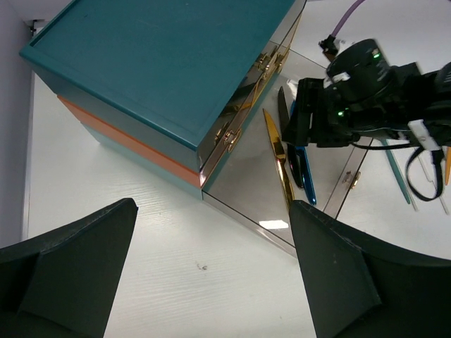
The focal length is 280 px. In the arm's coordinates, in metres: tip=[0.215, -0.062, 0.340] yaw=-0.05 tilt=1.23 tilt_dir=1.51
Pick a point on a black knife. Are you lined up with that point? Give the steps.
Black knife: pixel (284, 115)
Spot straight below the gripper: (210, 250)
Offset right in the image ≈ 0.139 m
Offset up in the image ≈ 0.257 m
Image right, in the arm's axes = (cos(yaw), sin(yaw)) = (cos(-0.05), sin(-0.05)) = (0.999, -0.050)
Image up, in the arm's axes = (-sin(yaw), cos(yaw)) = (0.050, 0.999)
Move = offset right × image right + offset up × image up = 0.139 × (0.999, -0.050) + 0.257 × (0.050, 0.999) = (0.152, 0.250) m
Goal = tip + move = (0.215, -0.062) + (0.152, 0.250) = (0.367, 0.188) m
Distance to move = √(0.152² + 0.250²) = 0.293 m
Lined up (within 0.02 m)? 0.293 ≥ 0.02, so no
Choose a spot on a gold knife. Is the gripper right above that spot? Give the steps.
Gold knife: pixel (276, 144)
Spot straight below the gripper: (210, 250)
Offset right in the image ≈ 0.120 m
Offset up in the image ≈ 0.196 m
Image right, in the arm's axes = (cos(yaw), sin(yaw)) = (cos(-0.05), sin(-0.05)) = (0.999, -0.050)
Image up, in the arm's axes = (-sin(yaw), cos(yaw)) = (0.050, 0.999)
Move = offset right × image right + offset up × image up = 0.120 × (0.999, -0.050) + 0.196 × (0.050, 0.999) = (0.130, 0.190) m
Goal = tip + move = (0.215, -0.062) + (0.130, 0.190) = (0.345, 0.128) m
Distance to move = √(0.130² + 0.190²) = 0.230 m
Lined up (within 0.02 m)? 0.230 ≥ 0.02, so no
